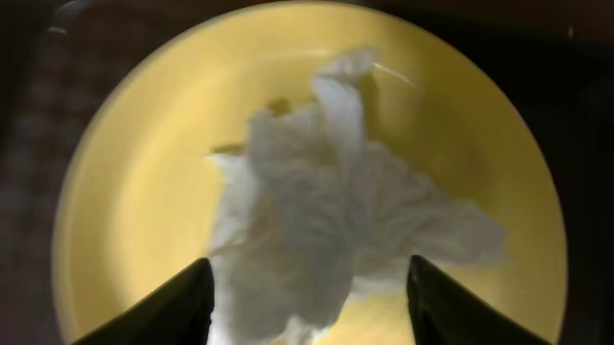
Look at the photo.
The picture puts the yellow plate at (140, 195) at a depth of 14 cm.
